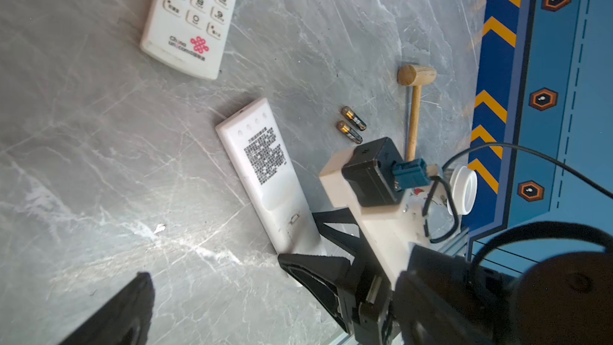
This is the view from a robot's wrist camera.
To spot the wooden mallet near the beginning of an edge-to-edge sweep of the photo, should the sweep begin at the right or left edge?
Right.
The white remote control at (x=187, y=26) sits toward which compass direction, west or east, if this photo was taken with the camera level and looking north?
West.
Asked to hand over the left-hand one of the two as seen in the picture, which would you give, the wooden mallet or the white remote control?
The white remote control.
Subtracting the camera distance of the white remote control from that of the wooden mallet, is the result positive or negative?
Positive.
